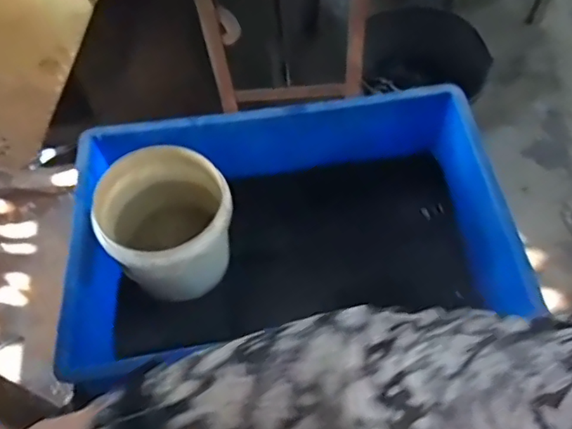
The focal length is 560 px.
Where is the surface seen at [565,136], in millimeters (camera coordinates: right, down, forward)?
(834, -232, 1666)

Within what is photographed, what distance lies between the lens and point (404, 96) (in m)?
0.75

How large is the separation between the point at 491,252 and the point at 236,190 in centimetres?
32.9

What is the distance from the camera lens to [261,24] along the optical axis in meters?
1.49

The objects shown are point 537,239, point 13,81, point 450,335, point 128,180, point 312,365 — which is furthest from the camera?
point 537,239

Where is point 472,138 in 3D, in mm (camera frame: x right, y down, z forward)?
(238, -97, 713)

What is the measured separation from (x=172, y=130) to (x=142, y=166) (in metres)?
0.08

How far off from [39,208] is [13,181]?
0.12 m

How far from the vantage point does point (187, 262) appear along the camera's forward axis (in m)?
0.63

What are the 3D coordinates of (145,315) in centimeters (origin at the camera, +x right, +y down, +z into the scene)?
(-19.2, 13.7, 75.9)

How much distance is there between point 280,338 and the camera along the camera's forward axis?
332 millimetres

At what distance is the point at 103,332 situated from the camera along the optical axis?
2.270 feet

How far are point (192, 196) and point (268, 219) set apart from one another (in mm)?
105

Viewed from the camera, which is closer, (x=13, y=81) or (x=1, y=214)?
(x=13, y=81)

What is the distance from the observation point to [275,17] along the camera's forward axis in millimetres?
1531

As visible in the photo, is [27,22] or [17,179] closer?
[27,22]

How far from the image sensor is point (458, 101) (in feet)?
2.45

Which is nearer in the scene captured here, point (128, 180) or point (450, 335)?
point (450, 335)

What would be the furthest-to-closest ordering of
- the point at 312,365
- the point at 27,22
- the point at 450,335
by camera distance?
the point at 27,22 > the point at 312,365 > the point at 450,335

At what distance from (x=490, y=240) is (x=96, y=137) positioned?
0.52 m

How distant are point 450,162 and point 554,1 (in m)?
1.76

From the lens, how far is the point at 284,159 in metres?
0.79

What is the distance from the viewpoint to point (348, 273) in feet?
2.40
